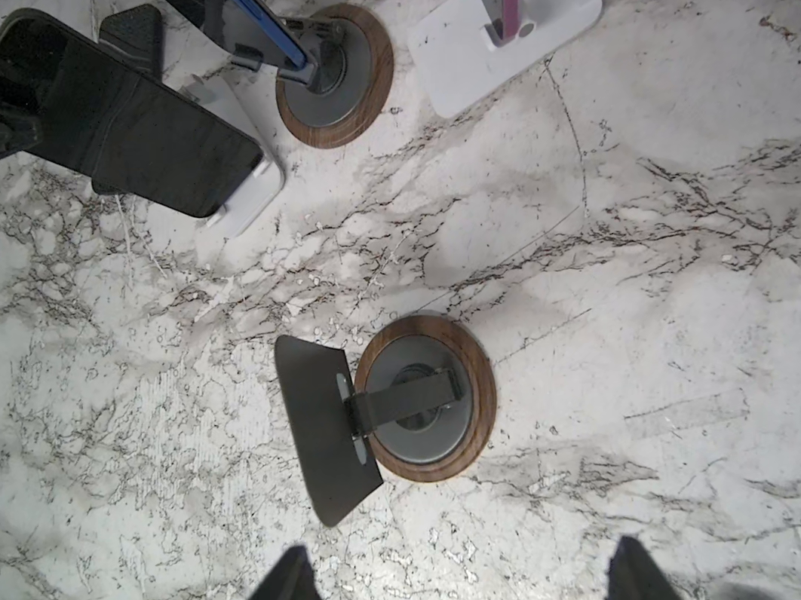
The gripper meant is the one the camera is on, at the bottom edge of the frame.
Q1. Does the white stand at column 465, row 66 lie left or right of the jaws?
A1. Right

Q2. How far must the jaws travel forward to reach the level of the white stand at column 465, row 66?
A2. 27.2 centimetres

